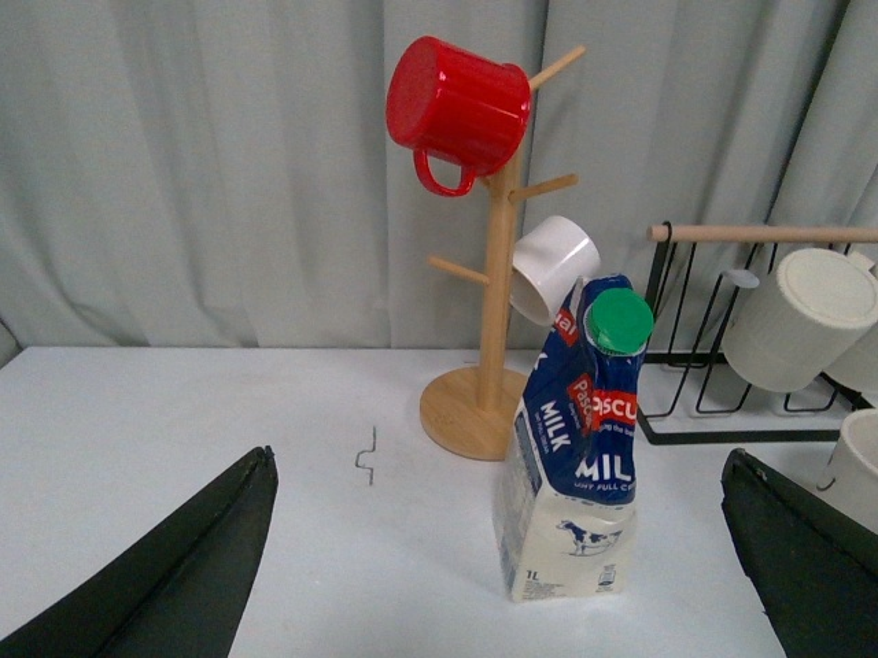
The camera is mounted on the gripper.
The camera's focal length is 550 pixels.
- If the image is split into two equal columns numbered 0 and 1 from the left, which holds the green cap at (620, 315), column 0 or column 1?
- Column 1
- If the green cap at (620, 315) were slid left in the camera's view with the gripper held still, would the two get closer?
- Yes
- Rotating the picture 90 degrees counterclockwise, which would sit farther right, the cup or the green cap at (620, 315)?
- The green cap
